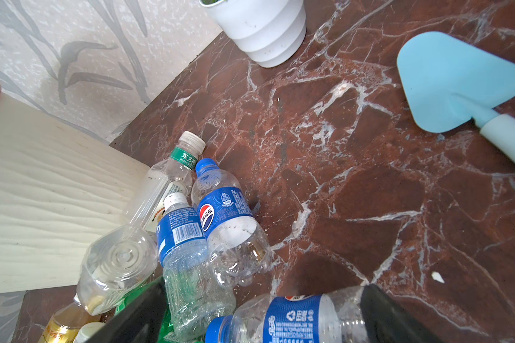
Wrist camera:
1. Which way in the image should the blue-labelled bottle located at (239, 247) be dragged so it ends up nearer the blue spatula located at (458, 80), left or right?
Right
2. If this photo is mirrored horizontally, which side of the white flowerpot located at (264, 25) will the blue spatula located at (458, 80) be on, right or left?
Left
